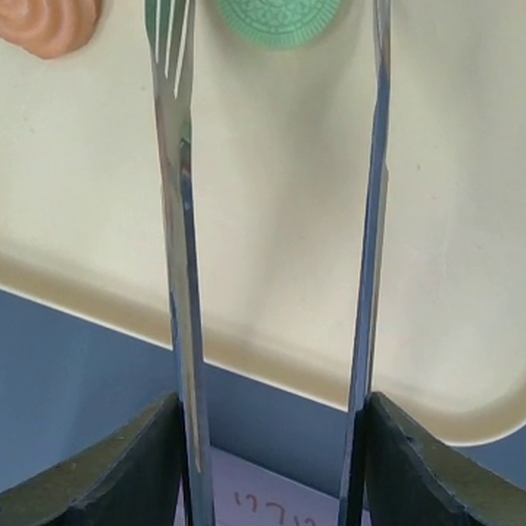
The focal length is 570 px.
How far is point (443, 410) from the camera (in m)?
0.243
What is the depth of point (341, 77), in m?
0.196
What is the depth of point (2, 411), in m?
0.257
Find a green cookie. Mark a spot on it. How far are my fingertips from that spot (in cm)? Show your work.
Where the fingertips would meet: pixel (272, 404), depth ≈ 14.9 cm
Green cookie: pixel (277, 2), depth ≈ 18.1 cm
Forward = object depth - fingertip depth = 18.1 - 14.9 = 3.2 cm
Right of the fingertips ≈ 0.1 cm
Down from the fingertips ≈ -12.4 cm
Straight-line distance = √(forward² + right² + down²) = √(3.2² + 0.1² + (-12.4)²) = 12.8 cm
